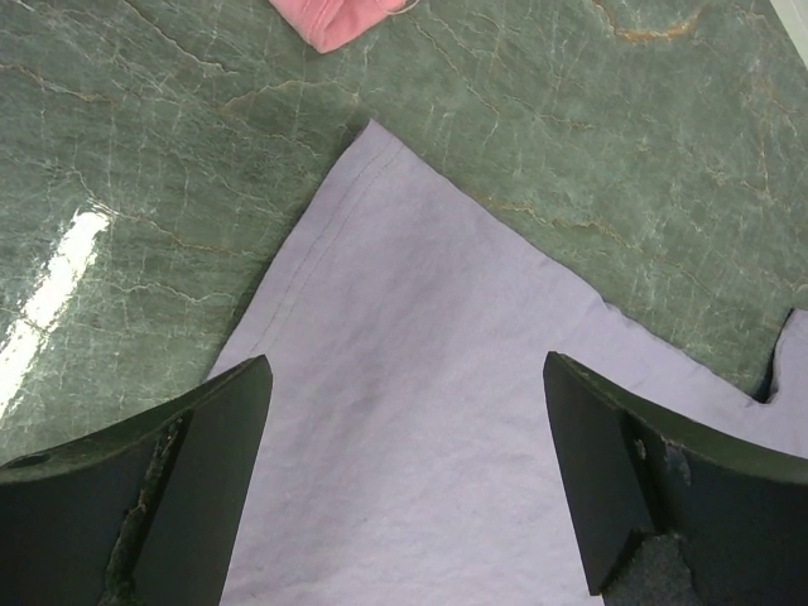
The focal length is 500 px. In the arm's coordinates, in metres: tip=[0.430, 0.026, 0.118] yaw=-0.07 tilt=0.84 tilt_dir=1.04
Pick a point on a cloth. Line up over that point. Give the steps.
Cloth: at (405, 316)
Where the gripper would land: (312, 313)
Gap right in the picture: about 0.052 m
Gap up in the picture: about -0.005 m
Picture right, in the arm's axes = (cos(yaw), sin(yaw)) = (cos(-0.07), sin(-0.07)) = (0.998, -0.070)
Picture up, in the arm's axes = (-sin(yaw), cos(yaw)) = (0.070, 0.998)
Move = gap right * picture right + gap up * picture up = 0.052 * (0.998, -0.070) + (-0.005) * (0.070, 0.998) = (0.052, -0.009) m
New position = tip + move = (0.430, 0.026) + (0.052, -0.009) = (0.482, 0.017) m
Distance to move = sqrt(0.052^2 + (-0.009)^2) = 0.053 m
Lined up before moving (within 0.02 m)? 0.053 >= 0.02, so no
